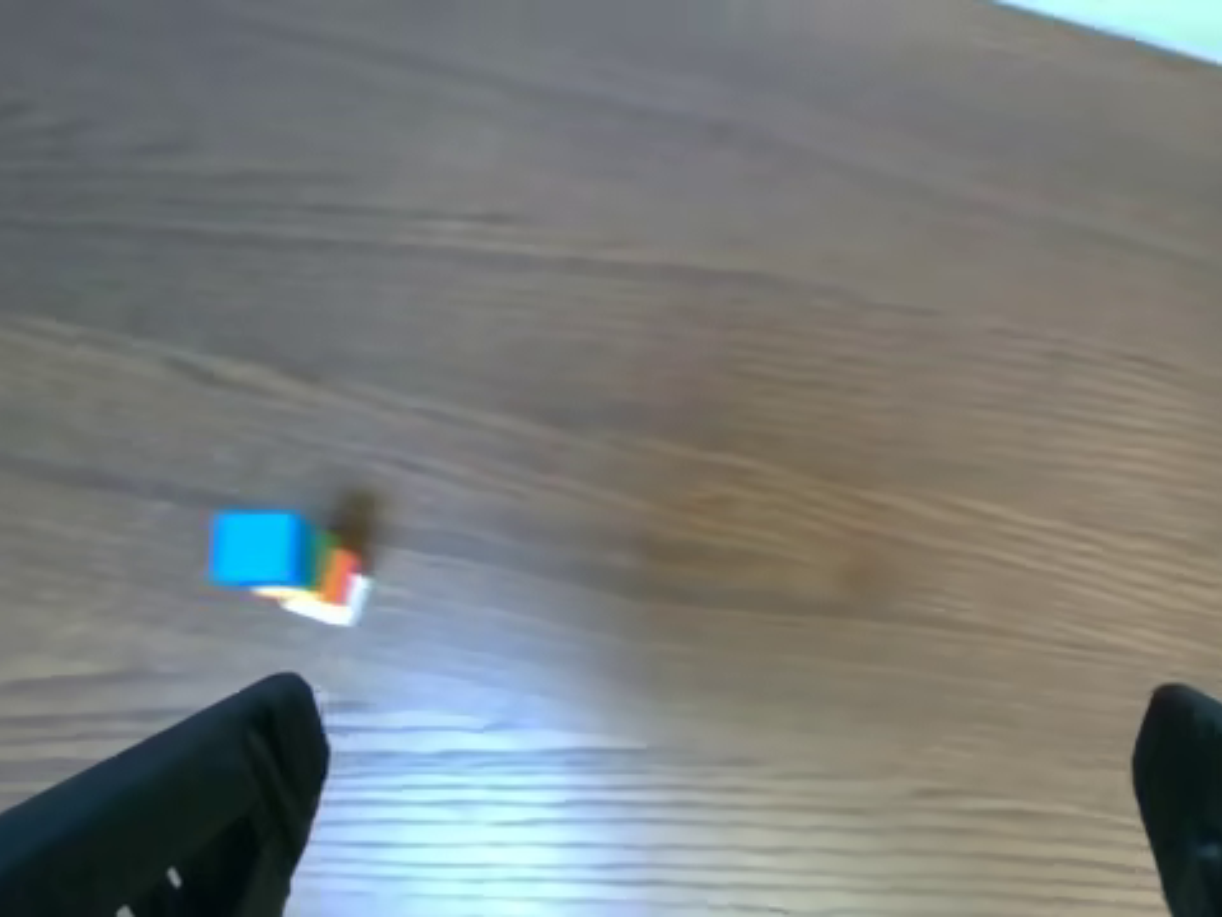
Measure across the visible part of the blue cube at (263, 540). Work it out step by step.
True size ≈ 2.8 cm
Edge pixels: (263, 510), (263, 587)
Apparent size = 587 - 510 = 77 px
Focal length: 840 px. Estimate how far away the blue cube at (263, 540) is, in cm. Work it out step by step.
Depth = focal length · true size / apparent size = 840 · 2.8 / 77 = 30.5 cm
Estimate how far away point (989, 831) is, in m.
0.461
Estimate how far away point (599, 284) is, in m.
0.495
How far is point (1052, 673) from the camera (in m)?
0.490
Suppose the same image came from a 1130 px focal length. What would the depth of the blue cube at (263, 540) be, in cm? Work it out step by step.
Depth = focal length · true size / apparent size = 1130 · 2.8 / 77 = 41.1 cm
